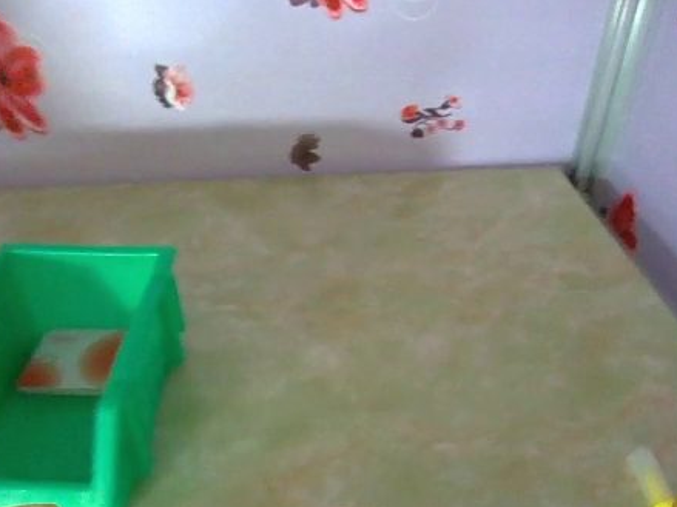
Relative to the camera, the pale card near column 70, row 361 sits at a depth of 15.9 in.
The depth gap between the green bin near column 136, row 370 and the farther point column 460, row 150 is 13.8 in.
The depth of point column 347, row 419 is 15.0 in.
